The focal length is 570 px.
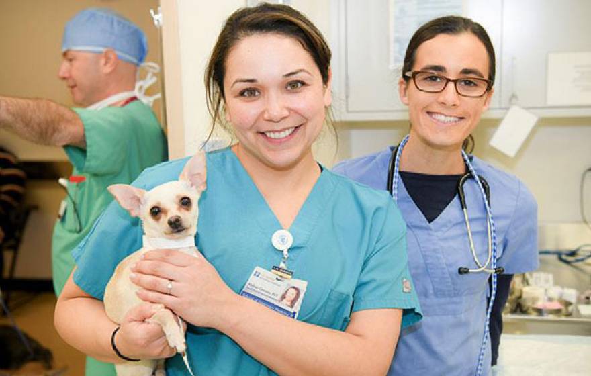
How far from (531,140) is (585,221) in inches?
18.6

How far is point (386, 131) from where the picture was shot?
9.45 ft

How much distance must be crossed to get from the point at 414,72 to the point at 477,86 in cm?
16

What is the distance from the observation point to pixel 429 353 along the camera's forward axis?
4.66 feet

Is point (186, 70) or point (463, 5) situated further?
point (463, 5)

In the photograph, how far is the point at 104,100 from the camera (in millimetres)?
2285

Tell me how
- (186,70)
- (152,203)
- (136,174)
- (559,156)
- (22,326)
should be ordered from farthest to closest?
1. (22,326)
2. (559,156)
3. (136,174)
4. (186,70)
5. (152,203)

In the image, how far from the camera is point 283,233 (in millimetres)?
1045

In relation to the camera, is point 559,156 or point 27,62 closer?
point 559,156

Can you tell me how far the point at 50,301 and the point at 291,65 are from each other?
4283 millimetres

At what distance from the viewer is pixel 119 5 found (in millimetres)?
4430

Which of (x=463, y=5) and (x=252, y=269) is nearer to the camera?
(x=252, y=269)

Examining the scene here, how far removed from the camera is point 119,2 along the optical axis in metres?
4.44

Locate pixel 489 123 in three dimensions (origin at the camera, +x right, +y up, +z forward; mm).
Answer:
(929, 308, 2730)

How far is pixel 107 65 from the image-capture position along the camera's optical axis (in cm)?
228

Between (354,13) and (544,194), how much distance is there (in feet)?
4.24

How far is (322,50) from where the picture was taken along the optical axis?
1.07 meters

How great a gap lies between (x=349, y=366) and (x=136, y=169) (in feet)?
4.34

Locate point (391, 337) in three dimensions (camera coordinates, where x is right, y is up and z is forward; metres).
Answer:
(0.17, -0.27, 1.01)

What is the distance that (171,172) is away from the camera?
104cm

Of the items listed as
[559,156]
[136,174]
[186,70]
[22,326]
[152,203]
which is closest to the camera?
[152,203]

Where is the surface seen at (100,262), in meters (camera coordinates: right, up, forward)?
(-0.35, -0.13, 1.02)

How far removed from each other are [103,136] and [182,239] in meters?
1.01
